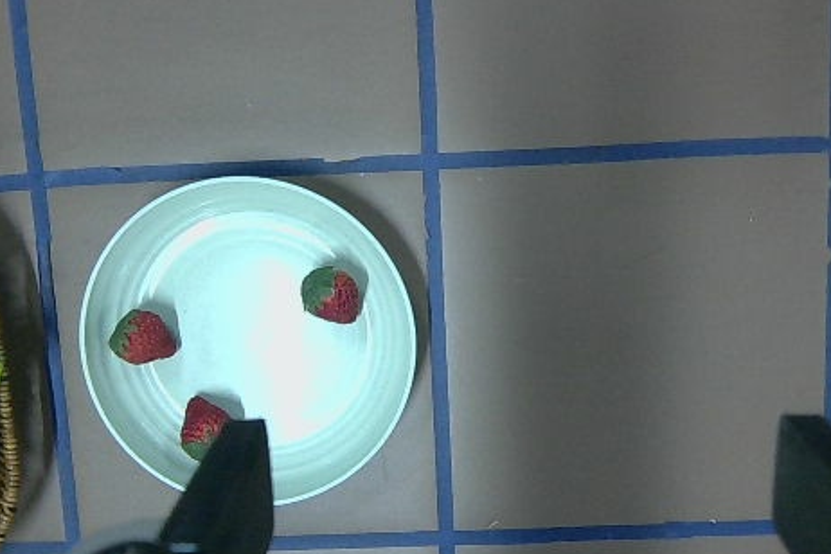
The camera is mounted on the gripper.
(1) Exercise: find the lateral displacement from the fingertips to the plate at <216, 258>. (Unit: millimeters) Answer in a sentence.
Solution: Laterally, the plate lies away from the gripper tips by 166mm left.
(2) Along the gripper's pointing direction, how far is the fingertip plane from the plate, in millimeters? Answer in a sentence.
Solution: The forward distance from the fingertips along the approach axis to the plate is 341mm.
(3) Along the gripper's pointing direction, would the strawberry at <141, 339> lie beyond a 200mm advance? Reply YES or NO.
Solution: YES.
(4) Sideways adjustment for the strawberry at <141, 339>, in millimeters? Answer in a sentence.
Solution: The side offset from the fingertips to the strawberry at <141, 339> works out to 206mm left.
